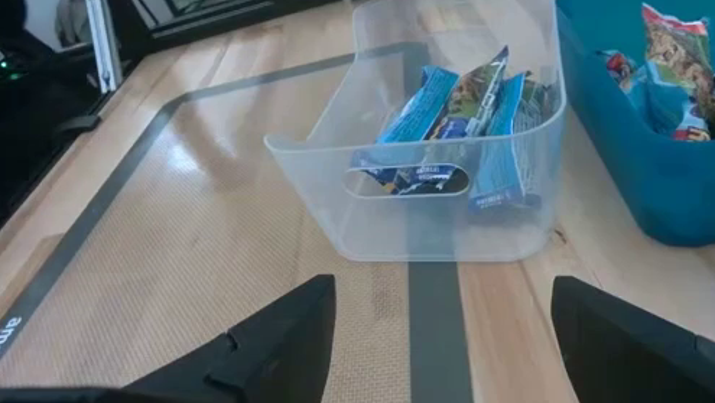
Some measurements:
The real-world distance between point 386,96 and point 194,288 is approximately 20 cm.
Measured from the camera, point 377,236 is 24 cm away.
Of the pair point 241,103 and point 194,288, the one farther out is point 241,103.
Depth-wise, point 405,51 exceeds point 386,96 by 9 cm.
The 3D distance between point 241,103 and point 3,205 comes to 23 cm.
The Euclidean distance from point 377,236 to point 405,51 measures 27 cm.
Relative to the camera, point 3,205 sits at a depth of 44 cm.
